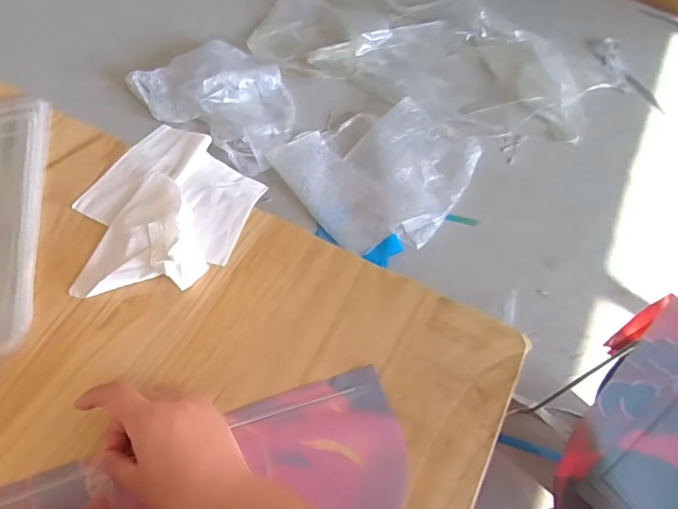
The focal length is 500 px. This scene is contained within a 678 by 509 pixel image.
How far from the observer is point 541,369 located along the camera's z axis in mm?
1024

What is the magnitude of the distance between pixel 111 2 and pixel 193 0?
0.254 meters

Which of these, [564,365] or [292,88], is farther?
[292,88]

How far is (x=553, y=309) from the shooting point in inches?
41.11

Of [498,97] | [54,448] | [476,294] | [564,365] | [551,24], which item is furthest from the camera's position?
[551,24]

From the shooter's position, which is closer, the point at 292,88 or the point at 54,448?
the point at 54,448

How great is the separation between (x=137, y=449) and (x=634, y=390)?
0.508m

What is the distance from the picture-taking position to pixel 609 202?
1033 mm

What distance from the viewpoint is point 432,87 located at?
1.370 metres

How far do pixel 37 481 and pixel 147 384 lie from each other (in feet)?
0.362

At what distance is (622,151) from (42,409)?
3.767 feet

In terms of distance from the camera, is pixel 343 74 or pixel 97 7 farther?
pixel 97 7

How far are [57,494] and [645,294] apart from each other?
6.624ft

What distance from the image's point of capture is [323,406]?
46.3 centimetres

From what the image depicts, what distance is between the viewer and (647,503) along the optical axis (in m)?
0.506

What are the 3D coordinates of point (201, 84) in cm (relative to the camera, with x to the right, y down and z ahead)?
(-34.9, -42.8, 127.4)

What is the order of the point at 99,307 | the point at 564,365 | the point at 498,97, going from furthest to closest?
1. the point at 498,97
2. the point at 564,365
3. the point at 99,307

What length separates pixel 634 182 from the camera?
152.8 centimetres

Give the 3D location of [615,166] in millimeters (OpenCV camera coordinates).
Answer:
(590, -187, 1075)

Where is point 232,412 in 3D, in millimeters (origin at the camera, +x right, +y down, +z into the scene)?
(-96, 141, 451)

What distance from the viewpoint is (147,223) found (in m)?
0.532

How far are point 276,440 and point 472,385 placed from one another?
0.188 meters

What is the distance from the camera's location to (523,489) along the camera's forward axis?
90.2 cm
